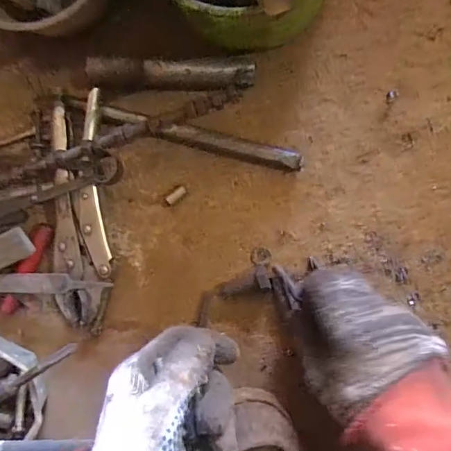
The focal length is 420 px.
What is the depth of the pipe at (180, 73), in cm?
38.1
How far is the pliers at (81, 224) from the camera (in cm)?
39.7
